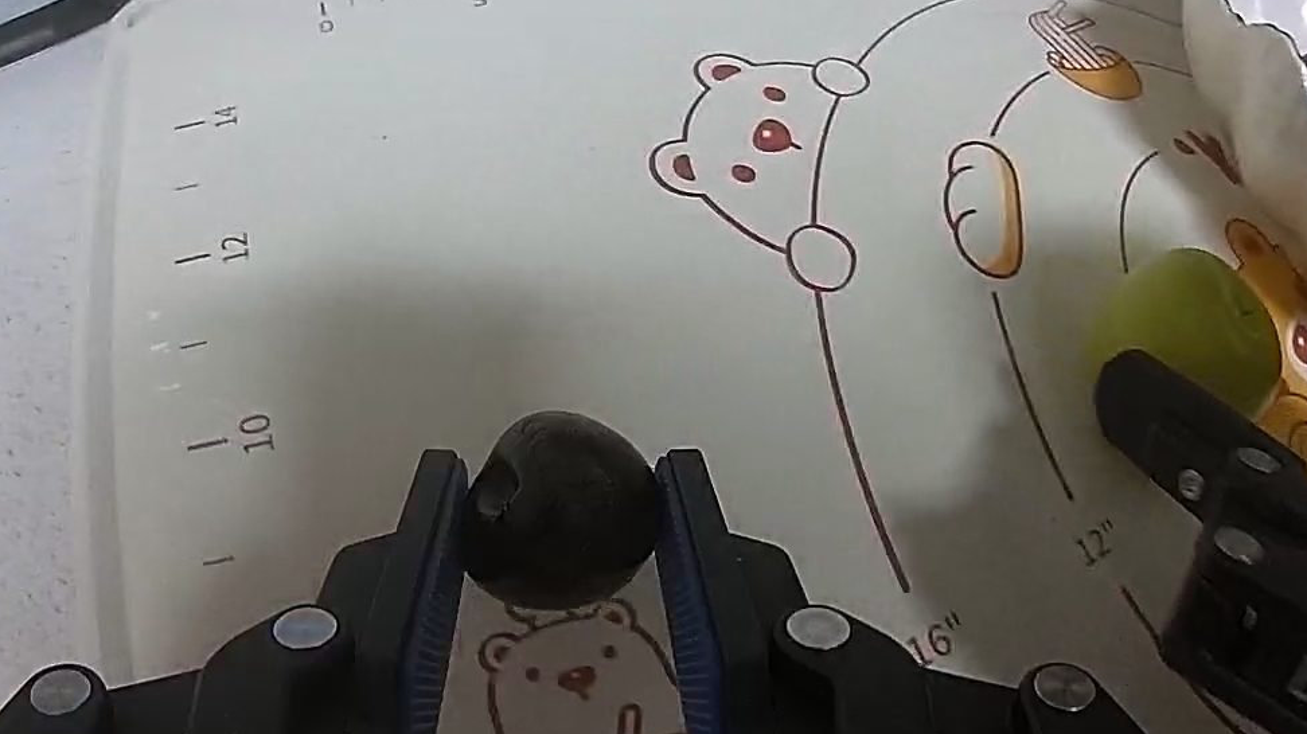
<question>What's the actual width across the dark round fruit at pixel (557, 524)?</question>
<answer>2.6cm</answer>
